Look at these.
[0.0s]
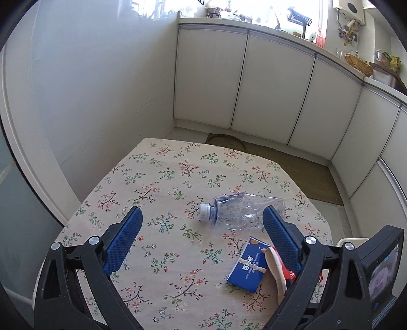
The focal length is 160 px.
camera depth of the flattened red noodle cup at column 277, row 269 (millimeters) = 180
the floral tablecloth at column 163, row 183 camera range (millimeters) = 351
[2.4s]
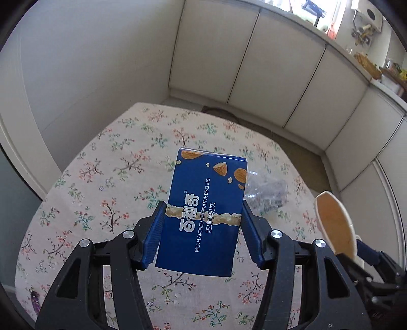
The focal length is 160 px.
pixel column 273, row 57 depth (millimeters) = 618
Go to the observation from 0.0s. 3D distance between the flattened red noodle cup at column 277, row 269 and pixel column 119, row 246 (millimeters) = 224
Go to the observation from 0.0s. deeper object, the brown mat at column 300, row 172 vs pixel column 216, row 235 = brown mat at column 300, row 172
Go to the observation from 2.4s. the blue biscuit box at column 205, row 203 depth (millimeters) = 107
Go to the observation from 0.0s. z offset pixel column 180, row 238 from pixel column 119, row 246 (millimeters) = 192
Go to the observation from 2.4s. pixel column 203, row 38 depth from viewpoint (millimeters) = 638
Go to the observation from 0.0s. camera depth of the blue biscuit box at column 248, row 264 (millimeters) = 217
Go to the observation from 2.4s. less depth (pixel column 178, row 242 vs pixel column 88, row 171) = pixel column 178, row 242
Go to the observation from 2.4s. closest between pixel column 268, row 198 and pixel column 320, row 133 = pixel column 268, row 198
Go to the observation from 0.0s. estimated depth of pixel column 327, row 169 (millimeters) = 919
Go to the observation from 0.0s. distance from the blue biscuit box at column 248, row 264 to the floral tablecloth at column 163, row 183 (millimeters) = 248
